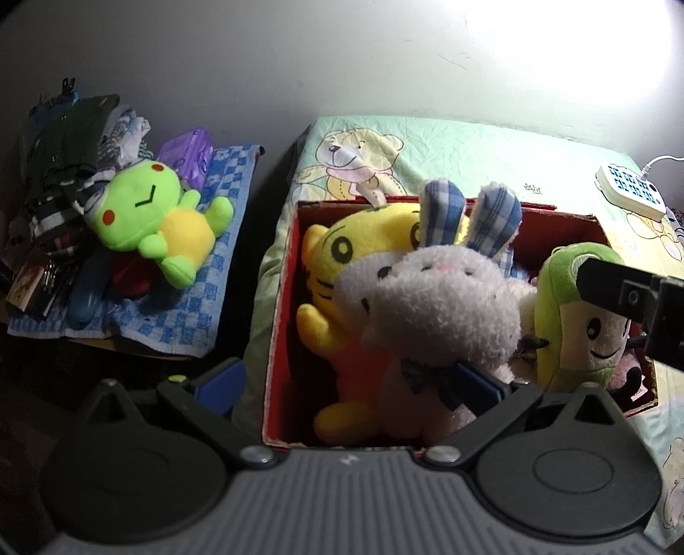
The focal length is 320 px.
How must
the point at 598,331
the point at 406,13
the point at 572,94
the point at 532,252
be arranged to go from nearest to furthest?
1. the point at 598,331
2. the point at 532,252
3. the point at 406,13
4. the point at 572,94

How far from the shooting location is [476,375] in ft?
0.362

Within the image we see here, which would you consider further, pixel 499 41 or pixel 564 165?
pixel 564 165

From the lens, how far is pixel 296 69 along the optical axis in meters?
0.484

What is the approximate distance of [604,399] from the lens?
6.7cm

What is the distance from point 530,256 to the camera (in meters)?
0.290

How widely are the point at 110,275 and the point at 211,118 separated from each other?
40.8 cm

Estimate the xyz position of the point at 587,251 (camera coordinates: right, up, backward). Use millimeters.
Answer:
(152, 21, -165)

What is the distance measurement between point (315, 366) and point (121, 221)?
27.9cm

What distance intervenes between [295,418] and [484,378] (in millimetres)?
152

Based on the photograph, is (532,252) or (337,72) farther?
(337,72)

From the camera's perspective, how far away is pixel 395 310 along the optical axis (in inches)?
5.93

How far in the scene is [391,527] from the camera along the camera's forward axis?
0.130 ft

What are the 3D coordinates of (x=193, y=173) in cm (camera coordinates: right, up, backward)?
(-25.4, 17.6, -44.1)

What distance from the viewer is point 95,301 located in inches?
13.92

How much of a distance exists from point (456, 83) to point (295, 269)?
498mm

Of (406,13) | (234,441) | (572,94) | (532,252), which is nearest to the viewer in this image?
(234,441)

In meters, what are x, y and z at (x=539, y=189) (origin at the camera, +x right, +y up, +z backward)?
(0.306, 0.156, -0.443)

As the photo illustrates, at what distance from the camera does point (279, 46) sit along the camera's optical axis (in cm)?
44.0

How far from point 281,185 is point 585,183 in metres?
0.663

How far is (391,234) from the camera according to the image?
0.207 metres

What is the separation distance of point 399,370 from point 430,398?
0.024 m

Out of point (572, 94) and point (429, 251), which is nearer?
point (429, 251)
